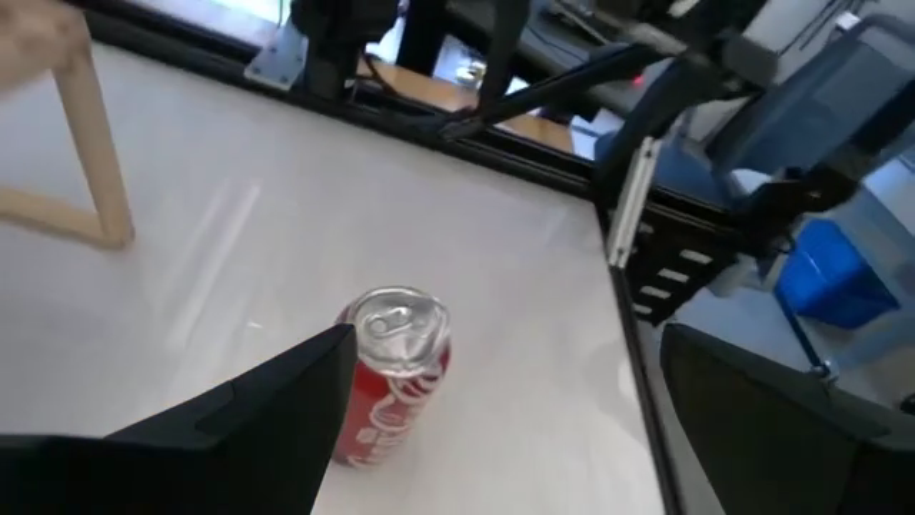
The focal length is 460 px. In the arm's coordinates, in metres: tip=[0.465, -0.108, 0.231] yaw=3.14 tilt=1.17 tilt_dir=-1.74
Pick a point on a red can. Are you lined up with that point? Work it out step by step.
Red can: pixel (398, 316)
Spot straight below the gripper: below the image
Offset right in the image ≈ -0.007 m
Offset up in the image ≈ 0.079 m
Image right, in the arm's axes = (cos(yaw), sin(yaw)) = (cos(3.14), sin(3.14)) = (-1.000, 0.002)
Image up, in the arm's axes = (-sin(yaw), cos(yaw)) = (-0.002, -1.000)
Move = offset right × image right + offset up × image up = -0.007 × (-1.000, 0.002) + 0.079 × (-0.002, -1.000) = (0.007, -0.079) m
Target = tip + move = (0.465, -0.108) + (0.007, -0.079) = (0.472, -0.187) m
Distance to move = √(0.007² + (-0.079)²) = 0.079 m
Lined up (within 0.02 m)? 0.079 ≥ 0.02, so no
